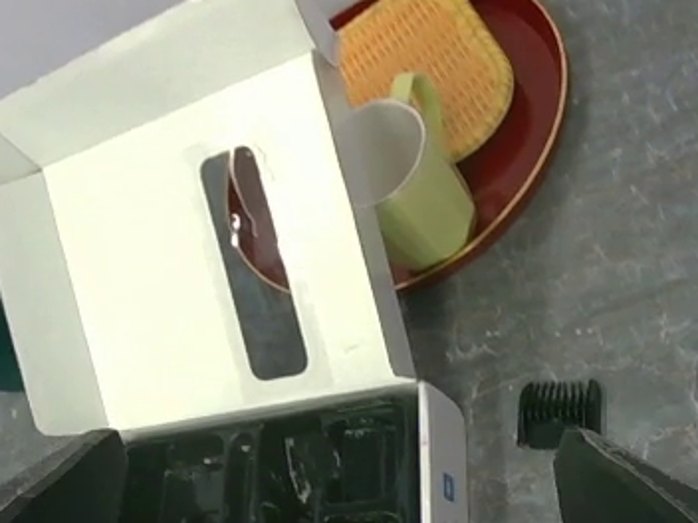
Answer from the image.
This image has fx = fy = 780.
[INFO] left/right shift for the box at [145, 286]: 13.9 centimetres left.
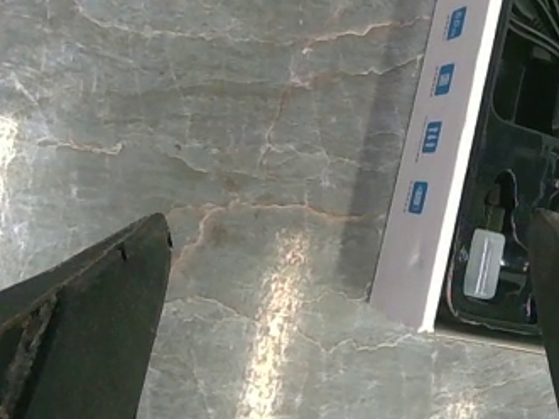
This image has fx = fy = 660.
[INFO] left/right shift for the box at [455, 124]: 4.8 centimetres right.
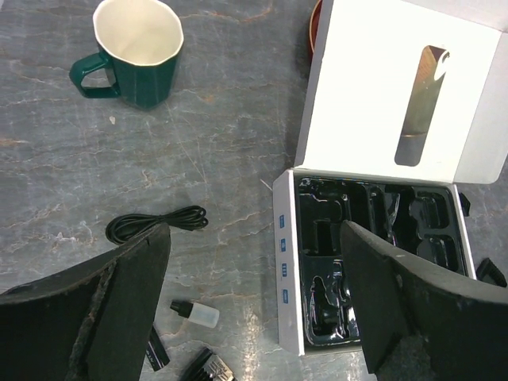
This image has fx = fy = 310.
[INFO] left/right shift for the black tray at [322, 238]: 8.5 centimetres right.
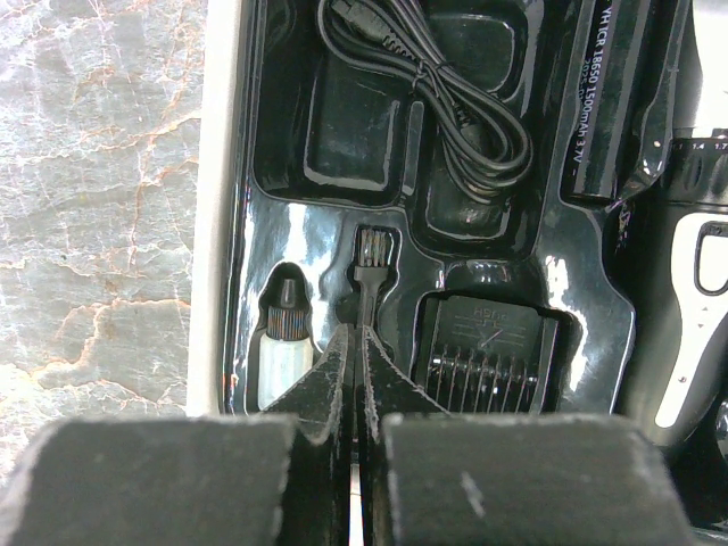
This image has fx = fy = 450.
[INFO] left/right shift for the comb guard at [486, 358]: 4.7 centimetres right.
